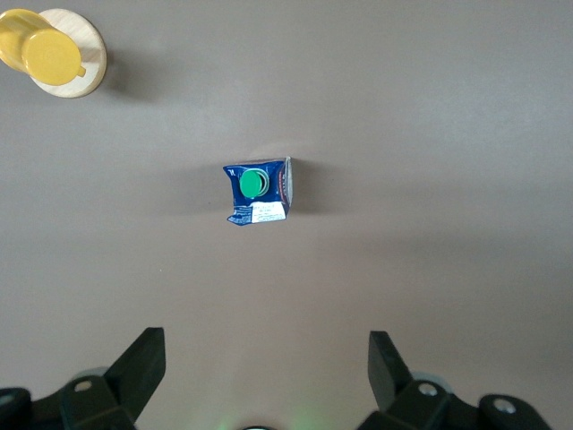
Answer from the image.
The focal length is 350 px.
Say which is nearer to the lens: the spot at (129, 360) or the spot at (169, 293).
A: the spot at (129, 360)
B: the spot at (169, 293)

A

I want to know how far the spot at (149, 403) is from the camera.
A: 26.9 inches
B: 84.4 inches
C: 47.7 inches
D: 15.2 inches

A

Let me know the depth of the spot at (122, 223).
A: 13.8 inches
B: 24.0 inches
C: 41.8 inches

B

